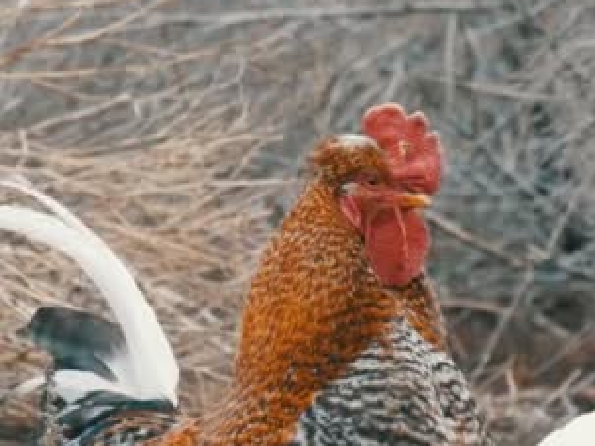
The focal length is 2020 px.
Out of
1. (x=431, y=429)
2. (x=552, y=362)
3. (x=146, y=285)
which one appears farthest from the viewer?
(x=552, y=362)

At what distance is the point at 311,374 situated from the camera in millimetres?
4009

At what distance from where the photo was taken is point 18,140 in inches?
279

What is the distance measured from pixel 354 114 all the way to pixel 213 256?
7.15ft

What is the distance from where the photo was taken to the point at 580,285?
28.6 ft

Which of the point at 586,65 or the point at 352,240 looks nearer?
the point at 352,240

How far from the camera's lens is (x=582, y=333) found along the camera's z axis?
8.43 m

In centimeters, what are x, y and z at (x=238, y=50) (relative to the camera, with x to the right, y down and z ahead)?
(-22, -64, 755)

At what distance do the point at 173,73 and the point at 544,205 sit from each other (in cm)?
165

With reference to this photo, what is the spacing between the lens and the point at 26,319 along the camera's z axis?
623 cm

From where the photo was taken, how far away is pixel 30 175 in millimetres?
6639

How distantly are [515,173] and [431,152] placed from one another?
475 centimetres

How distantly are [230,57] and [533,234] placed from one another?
2.11 meters

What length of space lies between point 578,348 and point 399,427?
4740mm

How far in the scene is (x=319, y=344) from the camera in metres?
4.01

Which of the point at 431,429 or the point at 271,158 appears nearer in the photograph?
the point at 431,429

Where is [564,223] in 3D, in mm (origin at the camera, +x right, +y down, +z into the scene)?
(1089, 0, 8218)

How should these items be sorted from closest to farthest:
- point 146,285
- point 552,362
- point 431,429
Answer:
point 431,429
point 146,285
point 552,362

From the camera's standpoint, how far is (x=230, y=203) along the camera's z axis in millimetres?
7356

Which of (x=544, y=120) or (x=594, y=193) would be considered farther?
(x=544, y=120)

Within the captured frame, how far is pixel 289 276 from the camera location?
4.08 meters

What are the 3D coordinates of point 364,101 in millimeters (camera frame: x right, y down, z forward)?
(290, -529, 8785)

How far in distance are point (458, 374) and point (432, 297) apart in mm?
191
